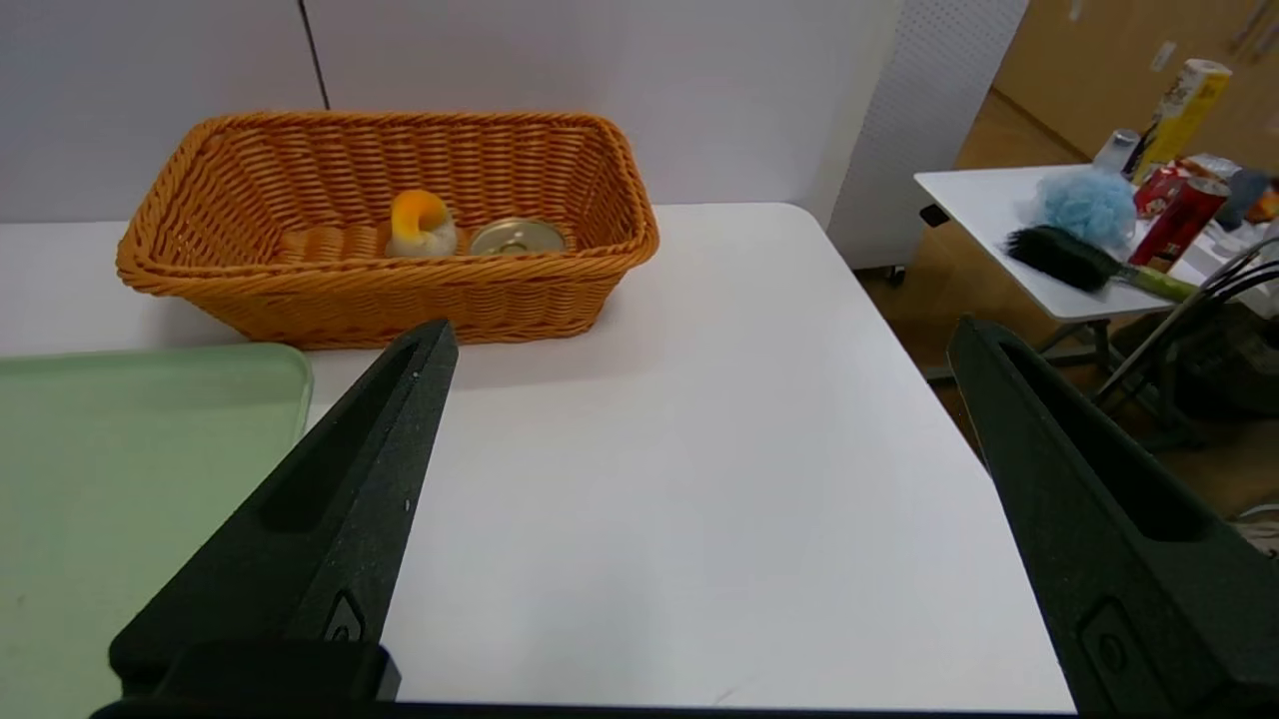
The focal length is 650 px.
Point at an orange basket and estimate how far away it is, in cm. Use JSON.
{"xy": [380, 301], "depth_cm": 38.0}
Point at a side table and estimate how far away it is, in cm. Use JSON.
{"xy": [999, 201], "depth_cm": 117.4}
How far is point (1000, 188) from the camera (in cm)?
121.2
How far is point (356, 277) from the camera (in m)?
0.346
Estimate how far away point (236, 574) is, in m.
0.071
